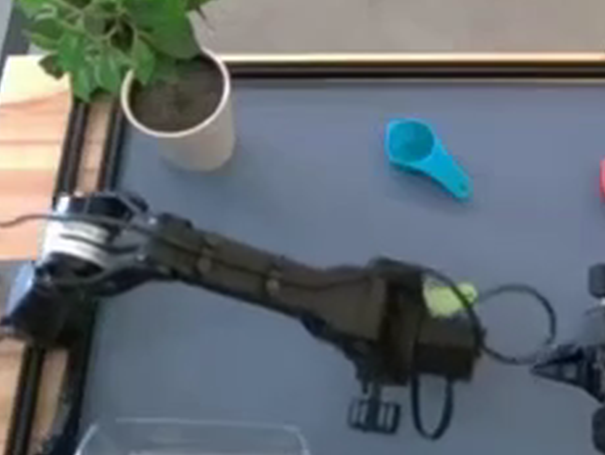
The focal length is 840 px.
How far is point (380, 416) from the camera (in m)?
0.884
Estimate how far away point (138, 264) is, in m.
0.679
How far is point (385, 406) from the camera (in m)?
0.887
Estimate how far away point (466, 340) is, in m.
0.779
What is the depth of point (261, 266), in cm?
71.6
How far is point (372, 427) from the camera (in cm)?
88.1
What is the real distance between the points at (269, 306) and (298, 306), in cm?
2.8
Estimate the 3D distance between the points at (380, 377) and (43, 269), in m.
0.368
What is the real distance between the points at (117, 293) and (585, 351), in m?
0.437
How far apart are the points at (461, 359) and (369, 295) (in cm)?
11.4
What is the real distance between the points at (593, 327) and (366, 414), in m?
0.273
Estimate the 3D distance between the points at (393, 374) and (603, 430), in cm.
25.0
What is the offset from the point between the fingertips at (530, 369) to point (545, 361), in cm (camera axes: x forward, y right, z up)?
-1.3, 1.4, 1.1
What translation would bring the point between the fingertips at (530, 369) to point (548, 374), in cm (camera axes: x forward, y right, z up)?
-2.2, 1.5, 0.0
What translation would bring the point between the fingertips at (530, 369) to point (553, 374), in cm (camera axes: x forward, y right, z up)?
-2.5, 2.0, 0.0
